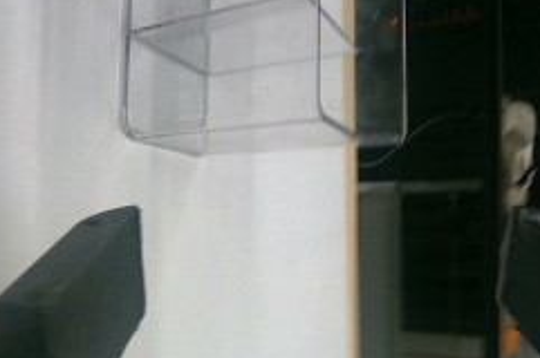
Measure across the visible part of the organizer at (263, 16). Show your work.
True span ≈ 11.5 cm
Opposite edges: (126, 45), (402, 45)
Span in pixels = 402 - 126 = 276 px
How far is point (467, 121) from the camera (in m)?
1.76
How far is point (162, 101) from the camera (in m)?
0.22
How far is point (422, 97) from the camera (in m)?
1.87
